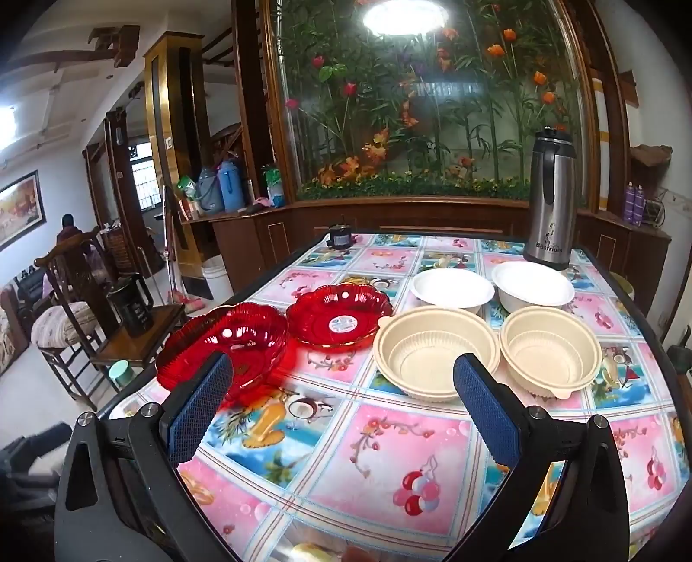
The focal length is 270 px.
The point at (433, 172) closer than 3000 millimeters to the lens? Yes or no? yes
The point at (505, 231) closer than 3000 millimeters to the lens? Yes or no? yes
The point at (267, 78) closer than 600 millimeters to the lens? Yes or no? no
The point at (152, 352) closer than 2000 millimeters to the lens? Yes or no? yes
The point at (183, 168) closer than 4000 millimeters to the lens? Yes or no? yes
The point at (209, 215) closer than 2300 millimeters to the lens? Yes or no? yes
